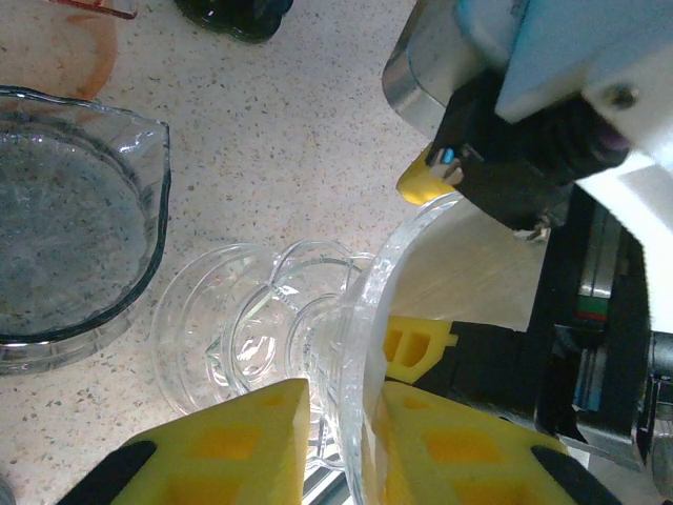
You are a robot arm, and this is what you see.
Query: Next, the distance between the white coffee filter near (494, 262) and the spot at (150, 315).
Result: roughly 18.0cm
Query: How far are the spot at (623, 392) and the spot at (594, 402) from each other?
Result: It's about 0.6cm.
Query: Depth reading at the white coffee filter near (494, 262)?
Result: The camera is 13.3cm from the white coffee filter near (494, 262).
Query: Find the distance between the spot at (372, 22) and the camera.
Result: About 36.0cm from the camera.
